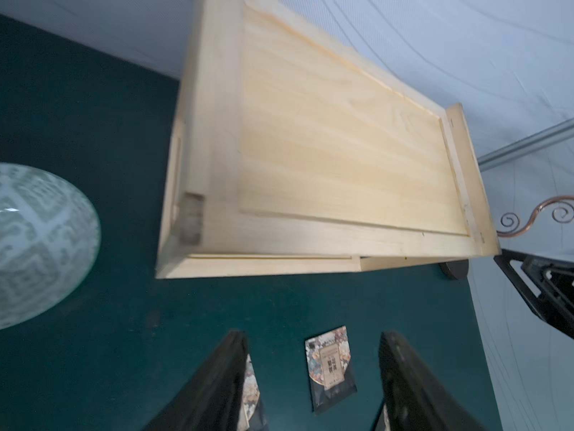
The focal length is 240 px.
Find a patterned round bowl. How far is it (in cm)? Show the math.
Location: (32, 268)
Edges: (36, 168), (36, 315)
Size in the image = 315 - 168 = 147 px
Real size ~ 11.0 cm
Depth = focal length * real size / size in the image = 240 * 11.0 / 147 = 18.0 cm
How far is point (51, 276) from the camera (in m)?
0.188
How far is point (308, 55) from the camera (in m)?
0.179
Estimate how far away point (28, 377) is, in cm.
20.4
